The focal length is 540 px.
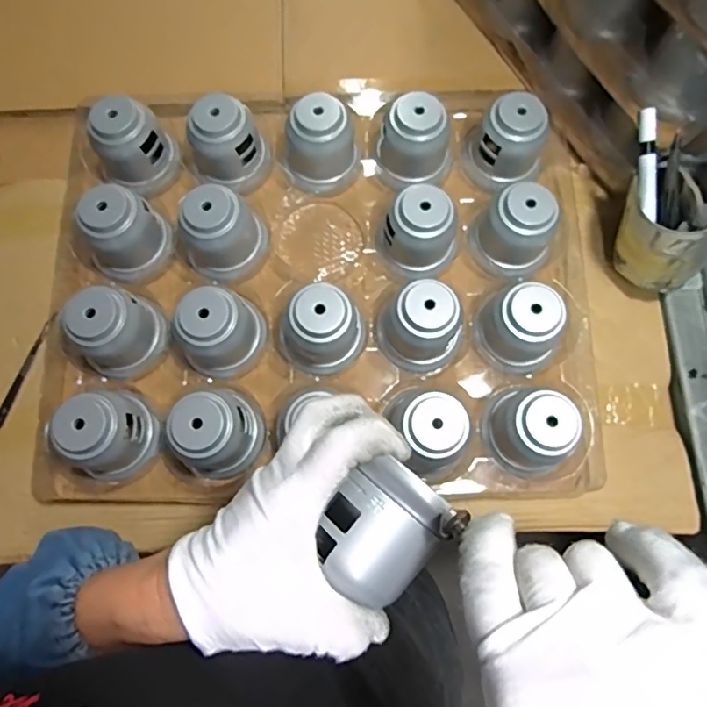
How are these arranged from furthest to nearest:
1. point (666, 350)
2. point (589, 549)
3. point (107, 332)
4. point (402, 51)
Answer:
point (402, 51)
point (666, 350)
point (107, 332)
point (589, 549)

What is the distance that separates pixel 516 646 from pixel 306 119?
514 mm

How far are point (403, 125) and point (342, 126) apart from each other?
2.54 inches

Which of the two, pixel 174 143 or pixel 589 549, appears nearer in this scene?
pixel 589 549

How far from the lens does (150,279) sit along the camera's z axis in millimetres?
593

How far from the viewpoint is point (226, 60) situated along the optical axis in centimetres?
78.5

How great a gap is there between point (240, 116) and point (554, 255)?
37.1 centimetres

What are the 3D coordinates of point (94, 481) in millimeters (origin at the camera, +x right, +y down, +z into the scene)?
(-266, 131, 550)

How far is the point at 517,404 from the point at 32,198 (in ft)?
1.893

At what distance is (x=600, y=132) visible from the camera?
2.050ft

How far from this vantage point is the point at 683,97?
523 millimetres

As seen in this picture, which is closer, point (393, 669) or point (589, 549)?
point (589, 549)

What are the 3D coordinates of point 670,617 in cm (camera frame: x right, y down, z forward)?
(10.8, 9.0, 18.3)

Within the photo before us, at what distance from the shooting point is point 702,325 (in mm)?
582

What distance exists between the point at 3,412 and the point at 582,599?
0.592m

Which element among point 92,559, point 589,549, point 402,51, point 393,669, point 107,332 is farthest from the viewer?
point 402,51

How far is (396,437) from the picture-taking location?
26.8cm

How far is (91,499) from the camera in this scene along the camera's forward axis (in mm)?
543

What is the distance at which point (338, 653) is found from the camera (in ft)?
0.838

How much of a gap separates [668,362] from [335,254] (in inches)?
14.98

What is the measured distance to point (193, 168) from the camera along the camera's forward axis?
0.637 meters

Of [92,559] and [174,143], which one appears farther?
[174,143]

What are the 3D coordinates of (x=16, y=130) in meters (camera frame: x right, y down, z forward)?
(-0.410, -0.272, 0.654)
